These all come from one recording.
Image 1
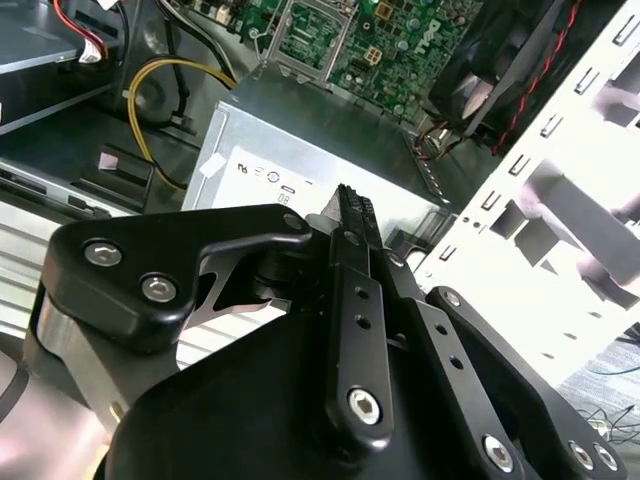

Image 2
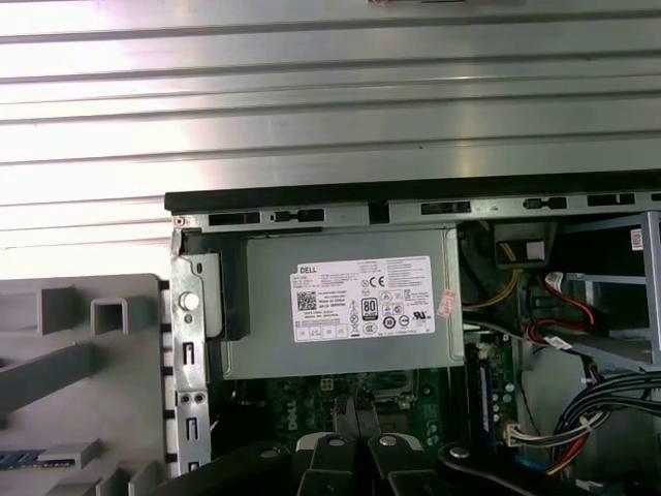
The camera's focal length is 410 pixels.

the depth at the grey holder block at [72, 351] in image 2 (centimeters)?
Approx. 34.7 cm
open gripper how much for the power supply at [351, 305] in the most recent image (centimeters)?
Approx. 7.6 cm
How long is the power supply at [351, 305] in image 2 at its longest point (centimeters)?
Approx. 10.8 cm
